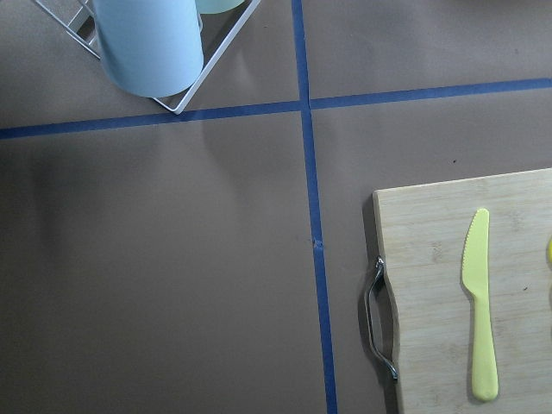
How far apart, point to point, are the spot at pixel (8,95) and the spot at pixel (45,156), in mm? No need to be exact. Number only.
70
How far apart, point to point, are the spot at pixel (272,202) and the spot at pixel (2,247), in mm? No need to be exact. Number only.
263
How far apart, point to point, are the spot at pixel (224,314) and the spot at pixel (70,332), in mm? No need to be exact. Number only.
147
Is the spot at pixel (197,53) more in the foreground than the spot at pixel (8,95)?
Yes
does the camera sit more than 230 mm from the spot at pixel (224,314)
Yes
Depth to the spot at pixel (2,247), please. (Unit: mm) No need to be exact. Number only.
382
